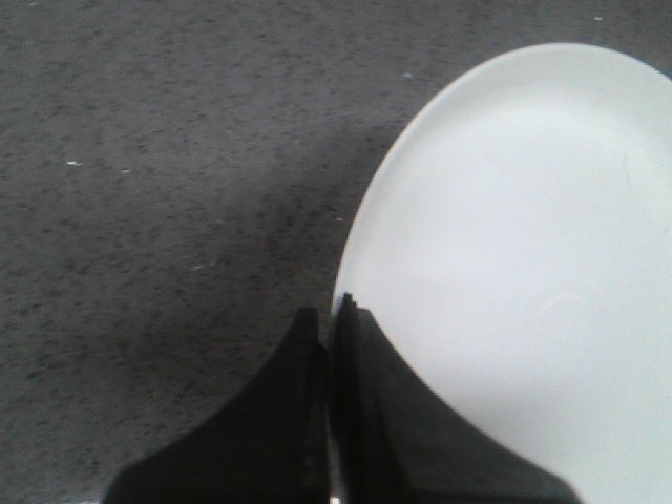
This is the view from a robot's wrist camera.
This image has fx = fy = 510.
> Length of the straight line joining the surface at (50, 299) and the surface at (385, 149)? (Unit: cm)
19
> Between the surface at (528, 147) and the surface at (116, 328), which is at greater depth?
surface at (116, 328)
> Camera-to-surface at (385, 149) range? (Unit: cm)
30
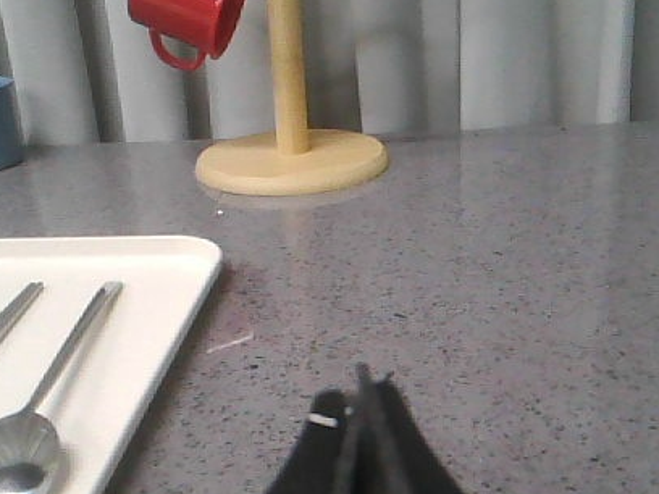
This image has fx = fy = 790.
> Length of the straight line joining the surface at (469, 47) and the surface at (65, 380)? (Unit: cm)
46
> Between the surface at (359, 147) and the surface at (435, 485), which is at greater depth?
surface at (359, 147)
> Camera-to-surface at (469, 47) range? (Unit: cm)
66
